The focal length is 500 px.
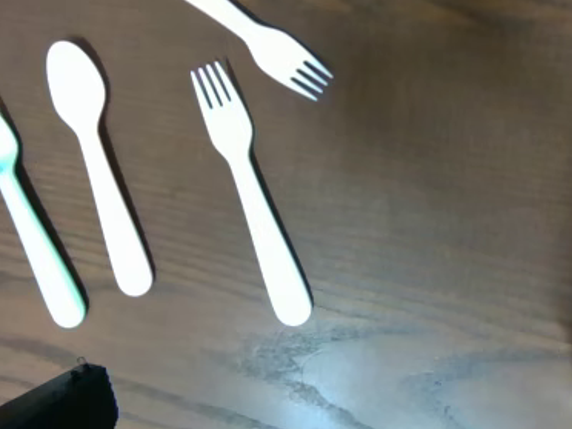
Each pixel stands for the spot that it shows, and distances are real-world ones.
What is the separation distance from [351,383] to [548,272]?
13.3 centimetres

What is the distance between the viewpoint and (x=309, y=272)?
0.988ft

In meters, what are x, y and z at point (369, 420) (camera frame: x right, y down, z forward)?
(0.050, 0.123, 0.294)

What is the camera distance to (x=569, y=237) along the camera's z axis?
0.27m

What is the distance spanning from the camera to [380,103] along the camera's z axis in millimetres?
293

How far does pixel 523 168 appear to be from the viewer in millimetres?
277

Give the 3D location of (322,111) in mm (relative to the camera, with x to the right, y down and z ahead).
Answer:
(22, -62, 300)

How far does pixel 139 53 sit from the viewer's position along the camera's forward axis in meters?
0.32

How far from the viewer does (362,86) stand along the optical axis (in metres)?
0.29

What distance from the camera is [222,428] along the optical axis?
0.31 m

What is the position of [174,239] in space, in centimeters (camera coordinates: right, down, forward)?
(-6.8, 1.5, 31.7)

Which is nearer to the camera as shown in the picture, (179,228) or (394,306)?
(394,306)

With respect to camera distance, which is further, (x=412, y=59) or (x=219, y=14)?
(x=219, y=14)

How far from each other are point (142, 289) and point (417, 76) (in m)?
0.21

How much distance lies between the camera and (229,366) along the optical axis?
0.31 meters

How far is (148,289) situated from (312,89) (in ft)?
0.52

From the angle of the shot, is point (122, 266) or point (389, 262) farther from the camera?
point (122, 266)

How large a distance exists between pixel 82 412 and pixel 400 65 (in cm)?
25.6

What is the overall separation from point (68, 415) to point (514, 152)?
0.866 feet

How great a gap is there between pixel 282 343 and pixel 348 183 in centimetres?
10.5

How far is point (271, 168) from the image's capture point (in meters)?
0.31
